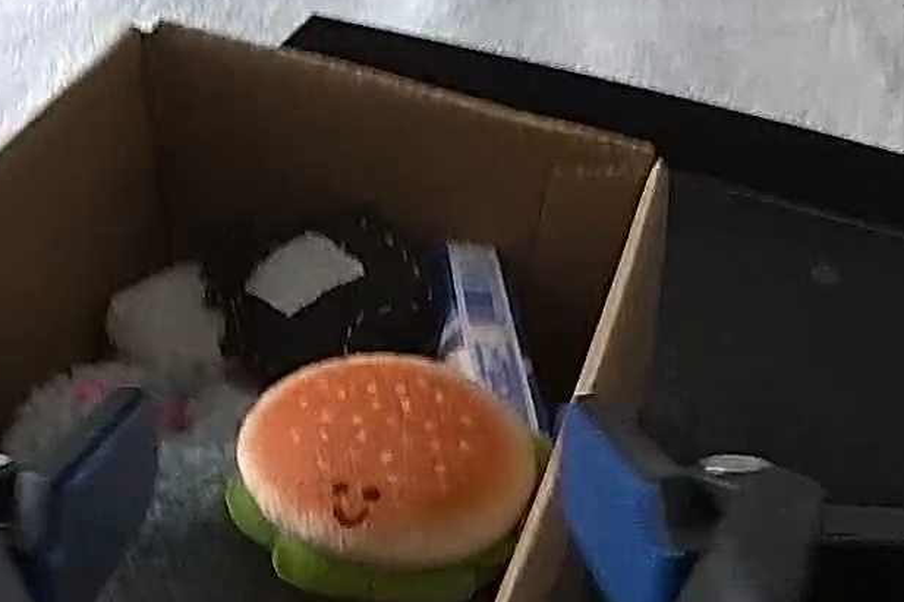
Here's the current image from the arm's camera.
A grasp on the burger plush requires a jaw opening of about 0.056 m.
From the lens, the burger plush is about 0.195 m away.
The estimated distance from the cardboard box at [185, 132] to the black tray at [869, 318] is 0.233 m.
